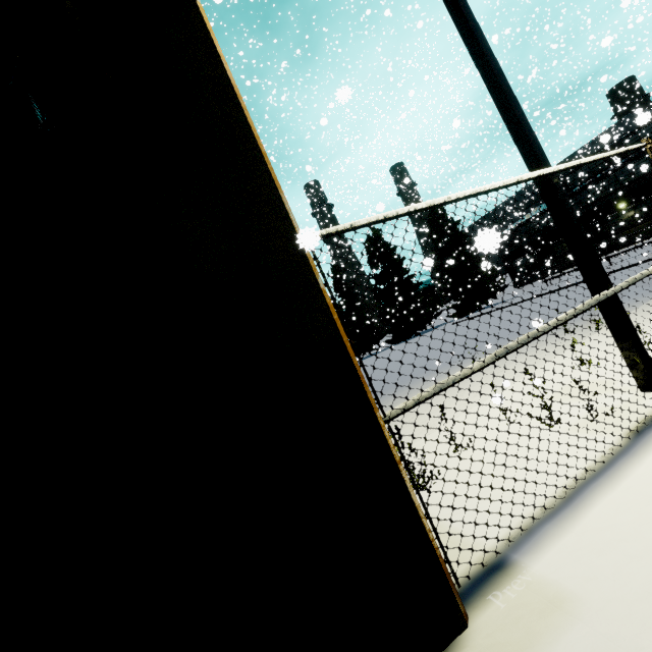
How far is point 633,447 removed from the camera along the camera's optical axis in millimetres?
3160

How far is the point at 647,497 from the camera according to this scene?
2.53 metres

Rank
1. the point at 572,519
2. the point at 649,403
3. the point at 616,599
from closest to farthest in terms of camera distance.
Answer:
1. the point at 616,599
2. the point at 572,519
3. the point at 649,403

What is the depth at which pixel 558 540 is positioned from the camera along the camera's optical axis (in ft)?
8.20

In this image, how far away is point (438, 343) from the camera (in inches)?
806

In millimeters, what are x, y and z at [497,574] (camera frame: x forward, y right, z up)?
(2422, 1275, -1843)

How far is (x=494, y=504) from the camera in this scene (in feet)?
10.5

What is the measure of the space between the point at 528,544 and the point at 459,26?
6.20 meters

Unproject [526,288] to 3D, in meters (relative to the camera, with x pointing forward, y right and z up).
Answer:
(42.28, 25.96, 4.82)

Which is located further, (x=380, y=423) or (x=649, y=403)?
(x=649, y=403)

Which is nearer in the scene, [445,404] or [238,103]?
[238,103]

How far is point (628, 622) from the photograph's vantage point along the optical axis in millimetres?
1791

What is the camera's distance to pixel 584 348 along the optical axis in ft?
22.2

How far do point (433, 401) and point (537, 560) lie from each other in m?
5.95

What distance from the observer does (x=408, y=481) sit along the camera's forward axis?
89.0 inches

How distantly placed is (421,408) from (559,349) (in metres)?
3.68

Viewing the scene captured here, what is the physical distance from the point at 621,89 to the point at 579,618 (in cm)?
10397

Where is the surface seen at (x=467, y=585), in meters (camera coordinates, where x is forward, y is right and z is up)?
(2.44, 1.06, -1.94)

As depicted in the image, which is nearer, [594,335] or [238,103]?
[238,103]

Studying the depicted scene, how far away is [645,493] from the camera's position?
2.58 metres

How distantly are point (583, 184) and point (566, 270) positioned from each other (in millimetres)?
9787

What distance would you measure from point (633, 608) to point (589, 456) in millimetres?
1758

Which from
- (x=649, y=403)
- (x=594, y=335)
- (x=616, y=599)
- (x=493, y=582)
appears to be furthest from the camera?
(x=594, y=335)
